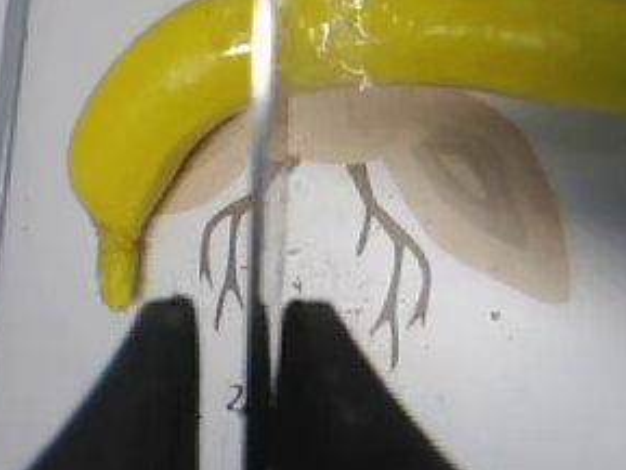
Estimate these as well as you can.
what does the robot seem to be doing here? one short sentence it seems to be moving in to pick up the item in front of its gripper.
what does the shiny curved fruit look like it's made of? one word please plastic
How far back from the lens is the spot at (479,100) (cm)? Around 29.7 cm.
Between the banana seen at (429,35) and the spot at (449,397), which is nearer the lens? Should be the banana seen at (429,35).
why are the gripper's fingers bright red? they're not red, they're black
